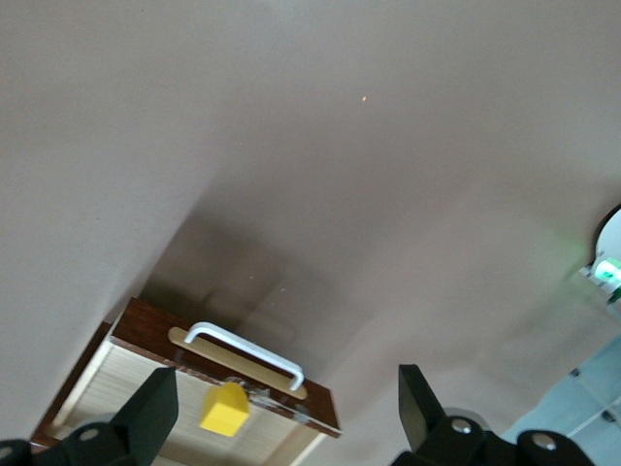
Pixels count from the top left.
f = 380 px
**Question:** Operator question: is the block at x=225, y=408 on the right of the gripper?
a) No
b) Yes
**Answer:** a

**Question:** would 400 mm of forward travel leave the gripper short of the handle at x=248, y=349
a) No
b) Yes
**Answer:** a

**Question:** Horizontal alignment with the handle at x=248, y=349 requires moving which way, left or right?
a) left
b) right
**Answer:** a

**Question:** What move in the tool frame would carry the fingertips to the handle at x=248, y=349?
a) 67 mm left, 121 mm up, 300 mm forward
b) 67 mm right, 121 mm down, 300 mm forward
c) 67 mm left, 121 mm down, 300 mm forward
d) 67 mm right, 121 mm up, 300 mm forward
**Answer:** c

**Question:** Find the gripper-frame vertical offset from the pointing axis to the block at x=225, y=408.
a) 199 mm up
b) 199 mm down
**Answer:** b

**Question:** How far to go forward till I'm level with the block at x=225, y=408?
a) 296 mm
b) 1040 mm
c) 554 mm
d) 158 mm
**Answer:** a

